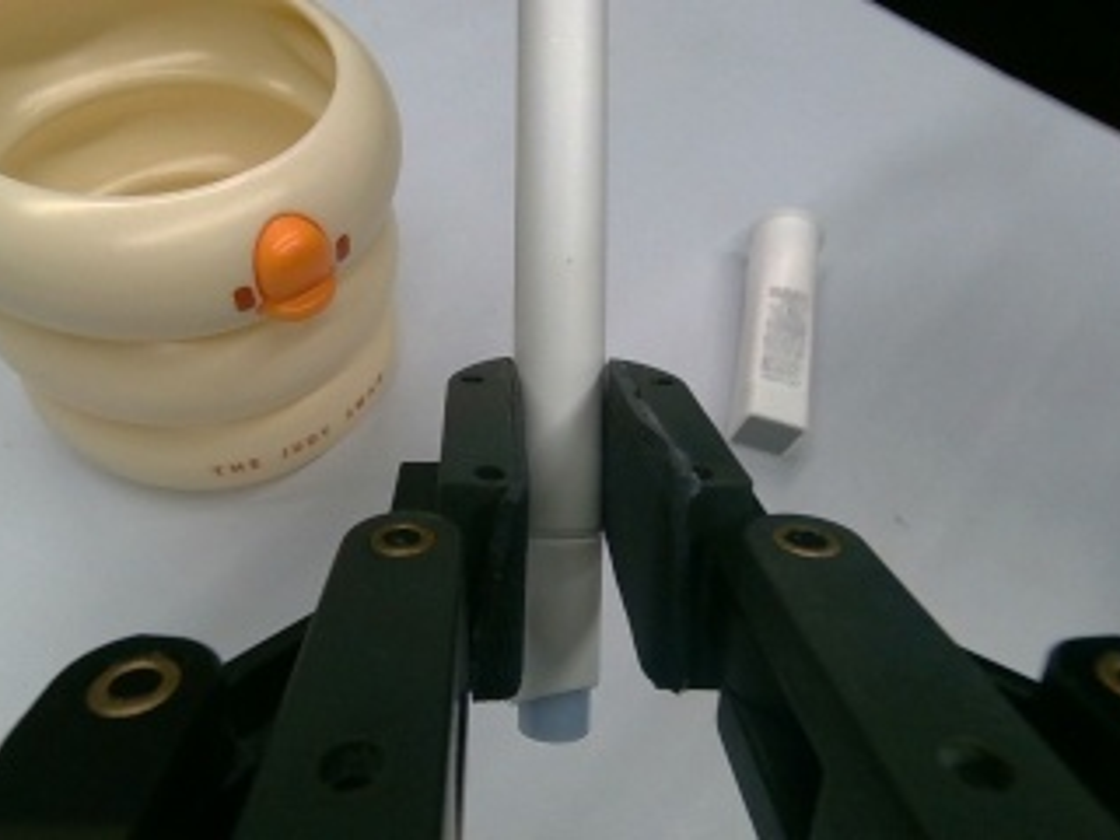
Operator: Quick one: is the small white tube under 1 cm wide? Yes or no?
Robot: no
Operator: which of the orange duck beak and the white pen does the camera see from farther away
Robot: the orange duck beak
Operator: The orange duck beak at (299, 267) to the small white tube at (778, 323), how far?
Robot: 16.1 cm
